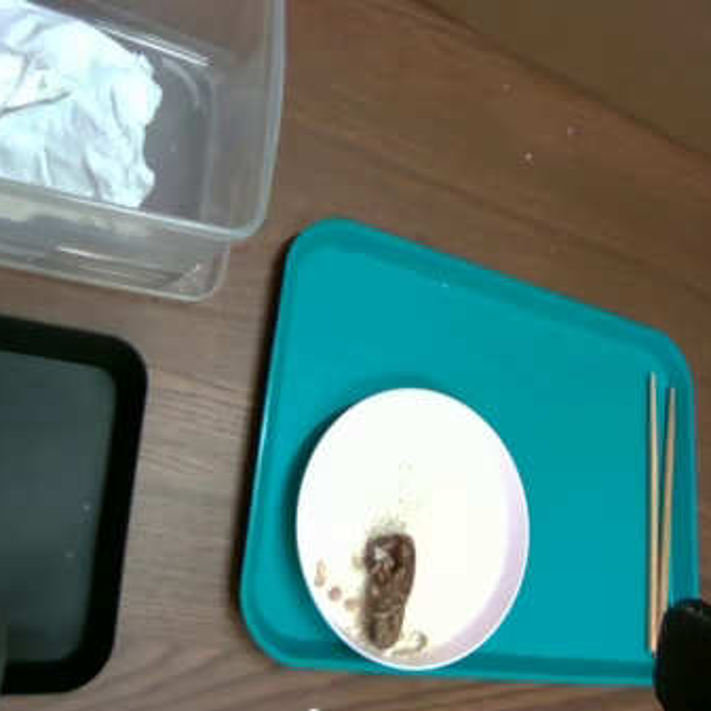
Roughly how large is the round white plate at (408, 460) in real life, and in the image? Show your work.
Physical size ~ 18.7 cm
Edge pixels: (413, 389), (413, 669)
Apparent size = 669 - 389 = 280 px
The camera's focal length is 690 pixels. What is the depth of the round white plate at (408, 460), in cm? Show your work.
Depth = focal length * physical size / apparent size = 690 * 18.7 / 280 = 46.1 cm
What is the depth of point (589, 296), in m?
0.61
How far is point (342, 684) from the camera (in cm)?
44.0
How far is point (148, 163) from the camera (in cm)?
44.6
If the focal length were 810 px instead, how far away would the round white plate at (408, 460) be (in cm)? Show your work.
Depth = focal length * physical size / apparent size = 810 * 18.7 / 280 = 54.1 cm
